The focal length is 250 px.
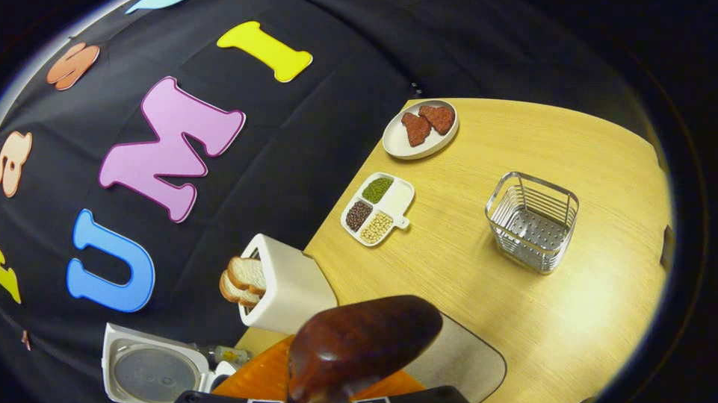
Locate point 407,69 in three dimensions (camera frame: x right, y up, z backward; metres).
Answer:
(0.215, 0.593, -0.792)

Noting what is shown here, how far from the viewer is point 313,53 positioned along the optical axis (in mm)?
631

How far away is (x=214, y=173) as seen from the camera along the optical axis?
1.769ft

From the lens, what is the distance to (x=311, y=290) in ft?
1.252

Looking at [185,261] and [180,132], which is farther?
[185,261]

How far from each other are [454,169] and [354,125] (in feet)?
1.402

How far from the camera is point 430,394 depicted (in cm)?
5.7

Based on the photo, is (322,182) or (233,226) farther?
(322,182)

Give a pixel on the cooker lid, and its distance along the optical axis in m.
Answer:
(153, 375), 0.203 m

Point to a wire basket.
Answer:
[532, 222]

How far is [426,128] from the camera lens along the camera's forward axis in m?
0.541

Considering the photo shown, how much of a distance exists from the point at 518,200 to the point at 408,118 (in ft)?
1.342

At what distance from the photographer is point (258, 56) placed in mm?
534

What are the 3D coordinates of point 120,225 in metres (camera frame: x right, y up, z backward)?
(-0.617, -0.045, -0.390)

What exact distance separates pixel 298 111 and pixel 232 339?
88.5cm

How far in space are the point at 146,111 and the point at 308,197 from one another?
0.566 metres

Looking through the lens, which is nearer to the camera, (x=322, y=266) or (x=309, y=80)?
(x=322, y=266)

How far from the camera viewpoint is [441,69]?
730mm

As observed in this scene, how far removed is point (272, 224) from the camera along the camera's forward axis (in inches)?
25.73
